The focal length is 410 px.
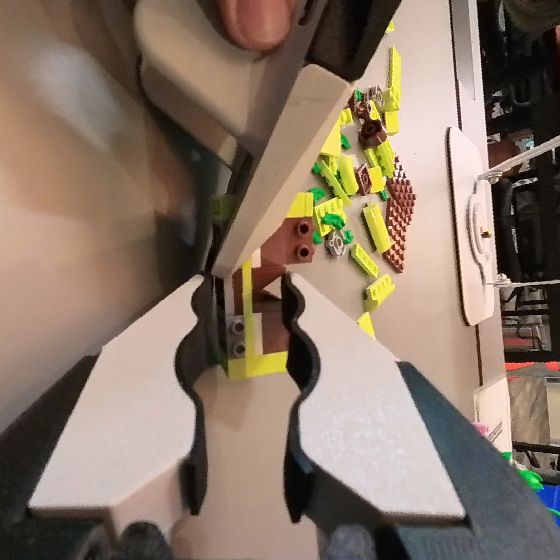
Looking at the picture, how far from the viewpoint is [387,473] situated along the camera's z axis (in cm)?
6.8

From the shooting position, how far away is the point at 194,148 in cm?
16.2

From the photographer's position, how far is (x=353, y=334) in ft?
0.337

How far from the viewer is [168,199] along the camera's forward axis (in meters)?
0.149

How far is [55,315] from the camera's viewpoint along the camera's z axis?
11.0 cm

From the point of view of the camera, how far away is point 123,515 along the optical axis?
5.9 cm

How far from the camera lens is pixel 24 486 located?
0.061 meters

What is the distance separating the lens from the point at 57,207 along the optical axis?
114 millimetres

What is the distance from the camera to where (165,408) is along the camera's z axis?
0.077 m
